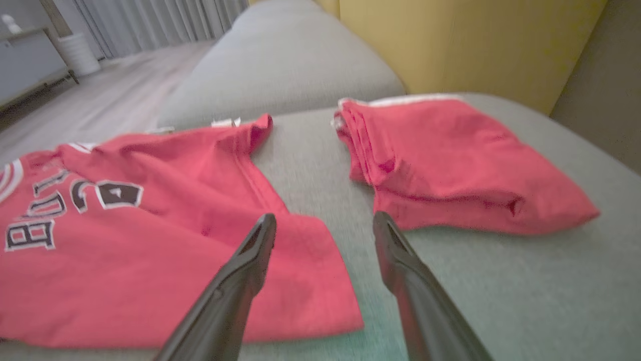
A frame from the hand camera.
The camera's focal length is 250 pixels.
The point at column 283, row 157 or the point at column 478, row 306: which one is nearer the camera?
Looks like the point at column 478, row 306.
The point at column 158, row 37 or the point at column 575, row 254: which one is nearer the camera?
Looks like the point at column 575, row 254.
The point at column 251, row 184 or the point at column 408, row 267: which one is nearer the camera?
Looks like the point at column 408, row 267.
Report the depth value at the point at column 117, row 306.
Roughly 15 cm from the viewpoint.
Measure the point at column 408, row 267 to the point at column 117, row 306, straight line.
I get 18 cm.
